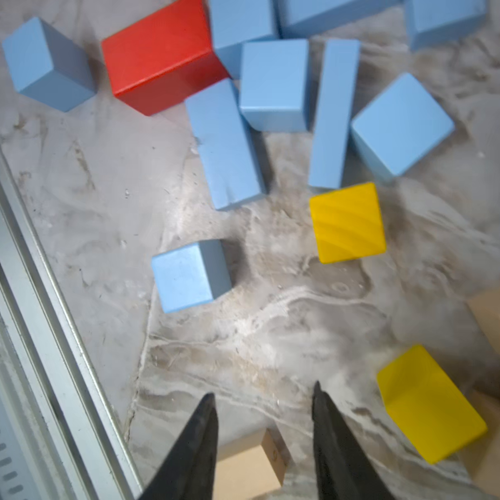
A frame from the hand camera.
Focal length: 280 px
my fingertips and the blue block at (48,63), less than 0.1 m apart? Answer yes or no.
No
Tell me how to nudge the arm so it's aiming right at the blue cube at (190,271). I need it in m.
left 0.040, up 0.014
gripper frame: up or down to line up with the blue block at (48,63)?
up
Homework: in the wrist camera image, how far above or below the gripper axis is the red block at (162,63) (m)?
up 0.102
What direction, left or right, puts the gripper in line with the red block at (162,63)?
left
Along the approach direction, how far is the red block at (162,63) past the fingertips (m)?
0.102
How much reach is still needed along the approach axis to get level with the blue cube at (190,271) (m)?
0.061
